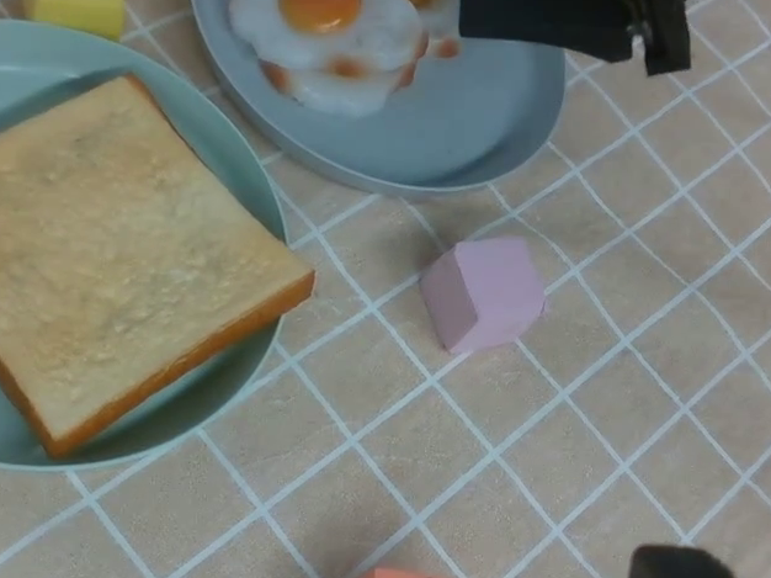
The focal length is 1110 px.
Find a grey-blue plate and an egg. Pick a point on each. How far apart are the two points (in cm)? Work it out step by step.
Grey-blue plate: at (466, 125), depth ≈ 53.3 cm
Egg: at (323, 17), depth ≈ 50.6 cm
Offset in the image plane ≈ 8.1 cm
Depth offset = 53.3 - 50.6 = 2.7 cm
Total distance = √(offset in the image plane² + depth offset²) = √(8.1² + 2.7²) = 8.5 cm
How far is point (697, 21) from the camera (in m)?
0.632
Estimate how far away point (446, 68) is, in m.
0.546
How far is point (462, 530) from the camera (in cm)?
43.6
